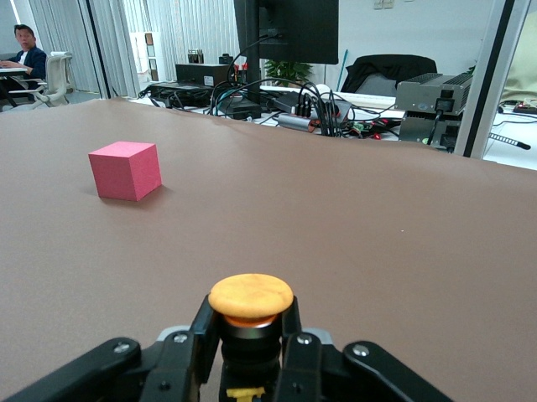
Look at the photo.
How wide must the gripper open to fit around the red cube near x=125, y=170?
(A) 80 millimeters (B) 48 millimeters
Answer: A
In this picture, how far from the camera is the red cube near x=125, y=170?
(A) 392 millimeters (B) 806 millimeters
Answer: A
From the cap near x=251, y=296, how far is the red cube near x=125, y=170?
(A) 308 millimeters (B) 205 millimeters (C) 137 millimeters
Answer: A
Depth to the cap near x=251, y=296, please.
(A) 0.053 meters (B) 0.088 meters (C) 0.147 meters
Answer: C
